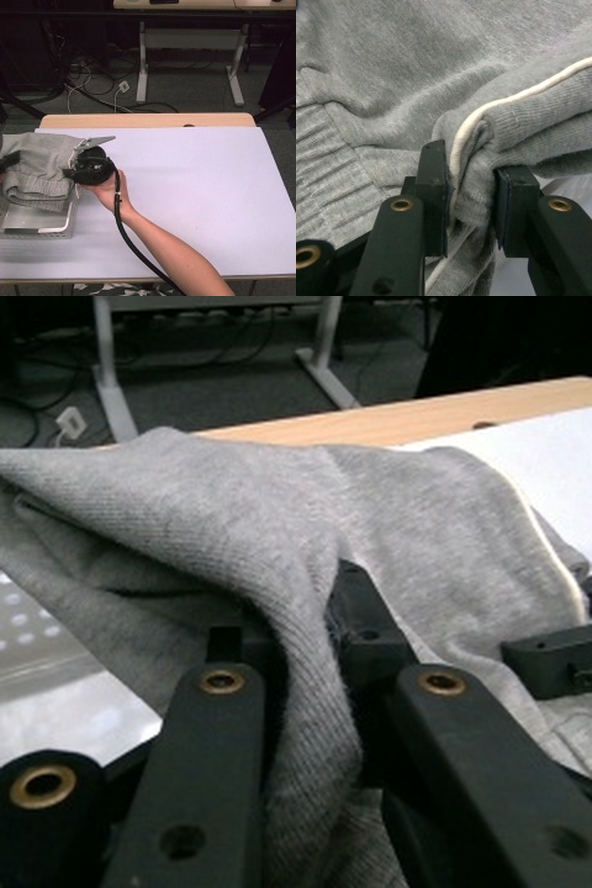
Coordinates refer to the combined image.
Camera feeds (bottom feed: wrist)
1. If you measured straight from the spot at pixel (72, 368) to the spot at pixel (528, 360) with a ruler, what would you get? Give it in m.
1.51
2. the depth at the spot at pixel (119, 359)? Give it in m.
1.95
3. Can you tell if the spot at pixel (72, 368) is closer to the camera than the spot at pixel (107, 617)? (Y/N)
N.
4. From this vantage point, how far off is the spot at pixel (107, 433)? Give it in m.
1.67
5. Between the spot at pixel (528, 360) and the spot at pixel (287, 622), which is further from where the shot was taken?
spot at pixel (528, 360)
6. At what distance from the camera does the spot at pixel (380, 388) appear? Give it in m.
2.04
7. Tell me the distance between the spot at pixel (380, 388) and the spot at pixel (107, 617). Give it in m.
2.09
